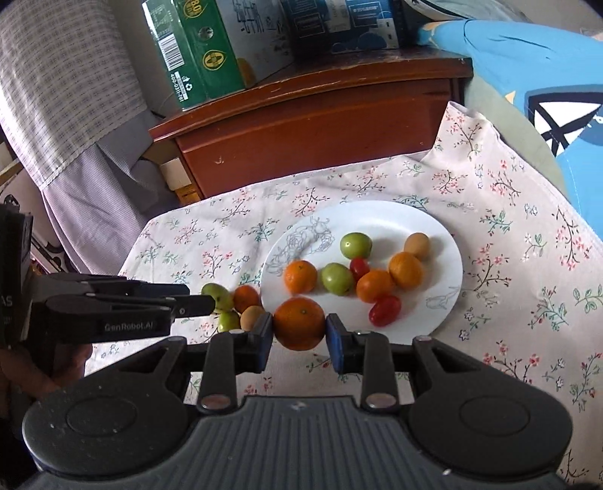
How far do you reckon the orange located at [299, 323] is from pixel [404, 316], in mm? Straight line: 132 mm.
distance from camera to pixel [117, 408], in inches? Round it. The camera is 2 in from pixel [117, 408].
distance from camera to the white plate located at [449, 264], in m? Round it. It's 0.24 m away.
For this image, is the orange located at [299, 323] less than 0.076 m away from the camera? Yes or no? No
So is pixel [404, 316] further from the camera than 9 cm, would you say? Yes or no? Yes
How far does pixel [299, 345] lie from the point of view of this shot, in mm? Estimated at 134 mm.
